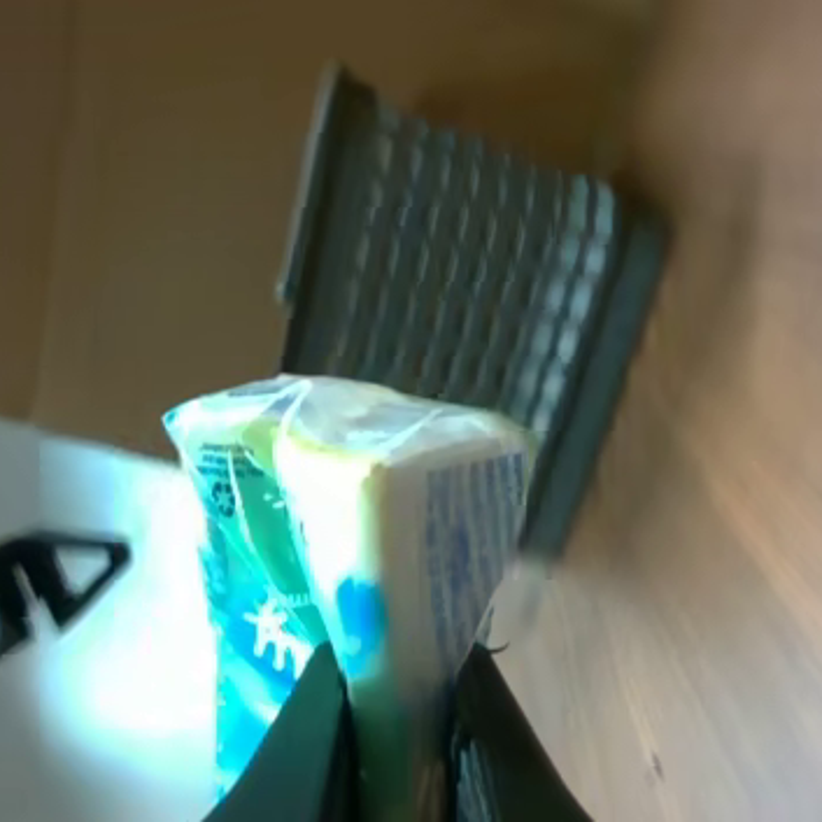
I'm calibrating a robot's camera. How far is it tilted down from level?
about 6°

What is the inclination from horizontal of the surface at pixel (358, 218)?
about 64°

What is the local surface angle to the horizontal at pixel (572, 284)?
about 89°

